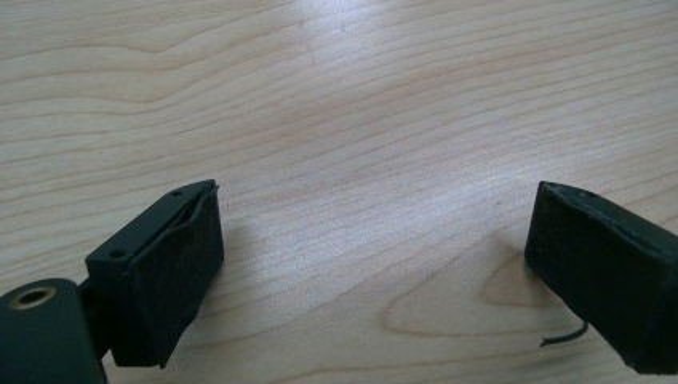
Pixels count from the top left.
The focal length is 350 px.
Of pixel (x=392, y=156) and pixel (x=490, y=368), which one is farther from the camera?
Pixel (x=392, y=156).
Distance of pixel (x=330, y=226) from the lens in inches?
5 in.
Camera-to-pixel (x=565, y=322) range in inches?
4 in.
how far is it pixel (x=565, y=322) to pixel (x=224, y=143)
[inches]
5 in.
